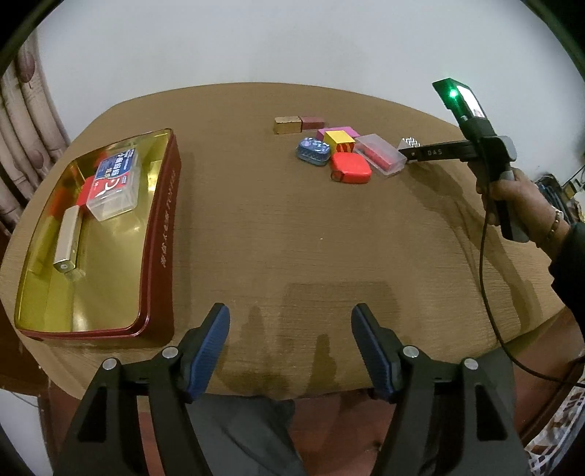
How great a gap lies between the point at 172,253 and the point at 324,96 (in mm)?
423

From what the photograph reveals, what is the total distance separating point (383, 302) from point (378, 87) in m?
0.51

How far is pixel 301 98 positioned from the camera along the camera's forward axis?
1.204ft

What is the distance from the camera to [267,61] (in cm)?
36.9

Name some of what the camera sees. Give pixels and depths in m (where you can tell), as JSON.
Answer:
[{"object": "gold tin tray", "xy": [153, 234], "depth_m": 0.143}, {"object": "silver bar", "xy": [67, 238]}, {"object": "blue-red label", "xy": [113, 185], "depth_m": 0.168}]

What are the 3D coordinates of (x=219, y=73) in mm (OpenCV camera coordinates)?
(-166, -407, 384)

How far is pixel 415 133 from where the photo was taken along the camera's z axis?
1.148 feet

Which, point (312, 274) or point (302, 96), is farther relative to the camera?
point (302, 96)

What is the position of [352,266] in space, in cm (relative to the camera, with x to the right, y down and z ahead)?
(5.2, 1.5, 18.7)

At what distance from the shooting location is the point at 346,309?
167mm

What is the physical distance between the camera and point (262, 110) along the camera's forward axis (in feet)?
1.07

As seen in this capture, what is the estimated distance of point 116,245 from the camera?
0.17 metres

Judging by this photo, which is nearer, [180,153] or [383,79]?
[180,153]

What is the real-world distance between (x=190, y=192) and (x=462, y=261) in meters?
0.31

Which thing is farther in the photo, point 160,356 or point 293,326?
point 293,326

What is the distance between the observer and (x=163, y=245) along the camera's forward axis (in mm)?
161

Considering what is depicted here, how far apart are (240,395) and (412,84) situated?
2.161 feet

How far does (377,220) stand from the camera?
216mm
